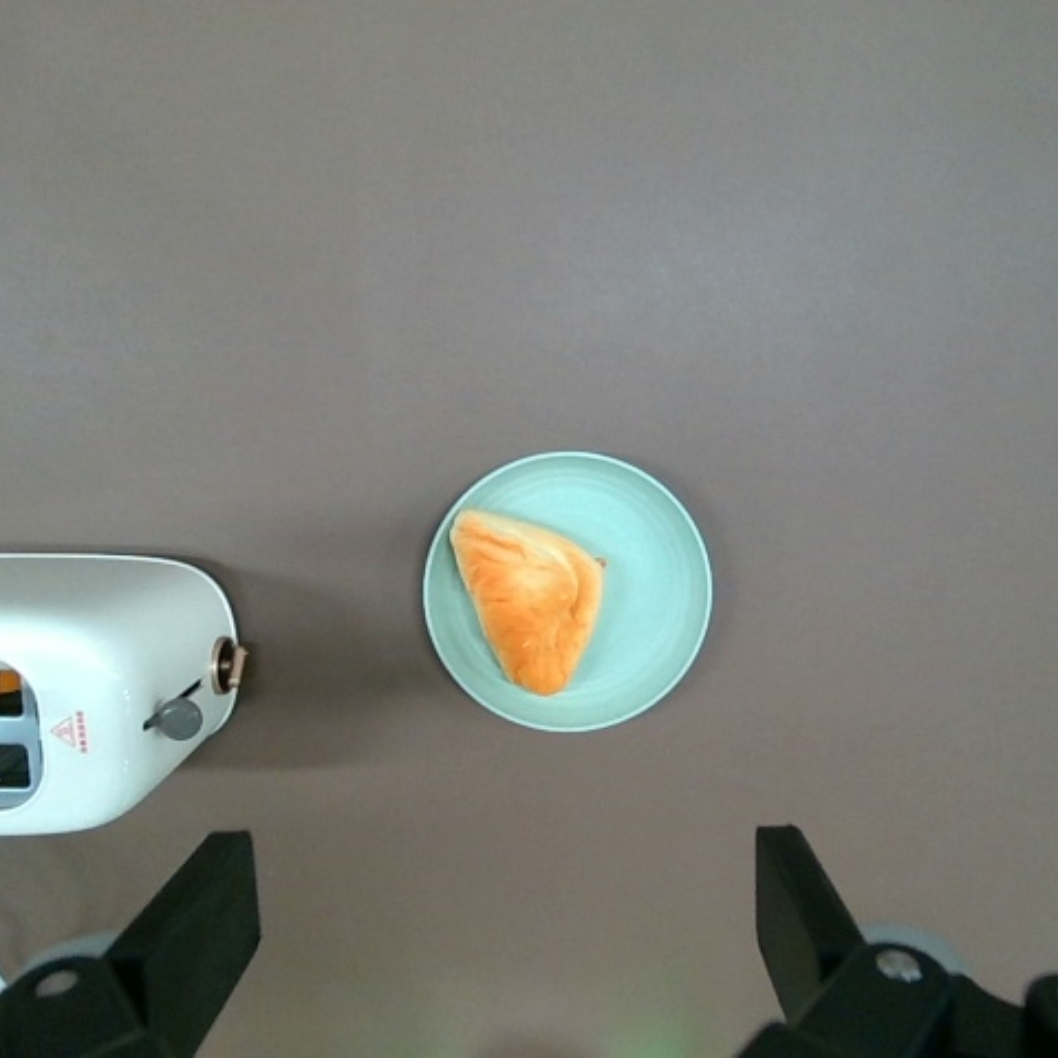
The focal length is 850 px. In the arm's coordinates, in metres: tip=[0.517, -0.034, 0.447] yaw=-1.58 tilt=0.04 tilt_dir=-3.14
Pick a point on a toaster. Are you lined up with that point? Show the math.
Toaster: at (29, 688)
Going straight down, the gripper lands at: (556, 501)
Error right in the picture: about -0.285 m
Error up in the picture: about -0.077 m
Picture right, in the arm's axes = (cos(yaw), sin(yaw)) = (cos(-1.58), sin(-1.58)) = (-0.009, -1.000)
Picture up, in the arm's axes = (-sin(yaw), cos(yaw)) = (1.000, -0.009)
Move = error right * picture right + error up * picture up = -0.285 * (-0.009, -1.000) + (-0.077) * (1.000, -0.009) = (-0.074, 0.286) m
New position = tip + move = (0.517, -0.034) + (-0.074, 0.286) = (0.443, 0.252) m
Distance to move = sqrt((-0.074)^2 + 0.286^2) = 0.295 m
Lined up (within 0.02 m)? 0.295 >= 0.02, so no
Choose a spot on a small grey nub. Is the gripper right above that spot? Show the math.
Small grey nub: at (181, 719)
Going straight down, the gripper lands at: (556, 501)
Error right in the picture: about -0.212 m
Error up in the picture: about -0.103 m
Picture right, in the arm's axes = (cos(yaw), sin(yaw)) = (cos(-1.58), sin(-1.58)) = (-0.009, -1.000)
Picture up, in the arm's axes = (-sin(yaw), cos(yaw)) = (1.000, -0.009)
Move = error right * picture right + error up * picture up = -0.212 * (-0.009, -1.000) + (-0.103) * (1.000, -0.009) = (-0.101, 0.213) m
New position = tip + move = (0.517, -0.034) + (-0.101, 0.213) = (0.416, 0.179) m
Distance to move = sqrt((-0.101)^2 + 0.213^2) = 0.236 m
Lined up (within 0.02 m)? 0.236 >= 0.02, so no
